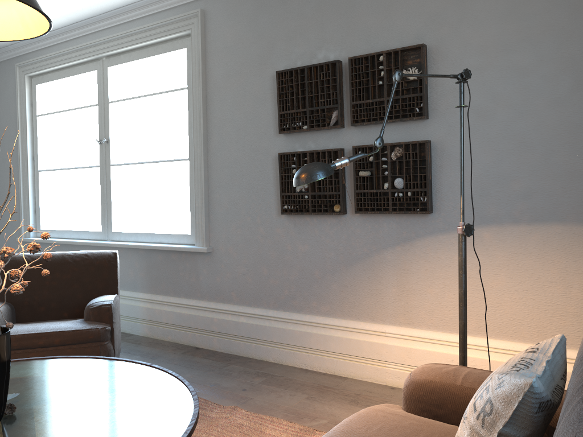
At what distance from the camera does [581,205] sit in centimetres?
248

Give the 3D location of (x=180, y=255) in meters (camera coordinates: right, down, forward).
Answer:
(-0.89, 0.32, 4.02)

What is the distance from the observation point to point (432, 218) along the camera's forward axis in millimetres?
2891

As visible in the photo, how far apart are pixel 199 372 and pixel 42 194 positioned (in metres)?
3.07

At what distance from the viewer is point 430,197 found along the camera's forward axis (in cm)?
285

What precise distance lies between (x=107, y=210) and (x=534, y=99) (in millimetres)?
3561

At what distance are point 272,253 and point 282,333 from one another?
1.80 ft

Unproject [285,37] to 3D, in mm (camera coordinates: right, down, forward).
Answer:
(-40, -1199, 3399)

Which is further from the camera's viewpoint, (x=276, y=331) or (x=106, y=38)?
(x=106, y=38)

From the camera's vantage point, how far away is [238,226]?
3.68 meters

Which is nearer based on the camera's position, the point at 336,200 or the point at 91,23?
the point at 336,200

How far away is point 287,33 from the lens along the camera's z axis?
133 inches

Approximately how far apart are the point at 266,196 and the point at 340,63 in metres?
1.02

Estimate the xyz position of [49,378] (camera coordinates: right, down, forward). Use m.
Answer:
(-0.88, 0.60, 1.85)

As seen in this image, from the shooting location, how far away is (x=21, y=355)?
263 cm

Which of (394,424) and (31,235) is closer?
(394,424)

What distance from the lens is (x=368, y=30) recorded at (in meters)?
3.07

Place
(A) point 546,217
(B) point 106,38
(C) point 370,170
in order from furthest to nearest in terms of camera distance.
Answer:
(B) point 106,38
(C) point 370,170
(A) point 546,217

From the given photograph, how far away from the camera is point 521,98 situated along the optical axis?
261cm

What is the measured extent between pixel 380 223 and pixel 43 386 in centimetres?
199

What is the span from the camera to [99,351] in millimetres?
2775

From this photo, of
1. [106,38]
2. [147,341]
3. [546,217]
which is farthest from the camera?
[106,38]

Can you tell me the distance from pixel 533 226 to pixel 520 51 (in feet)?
2.98
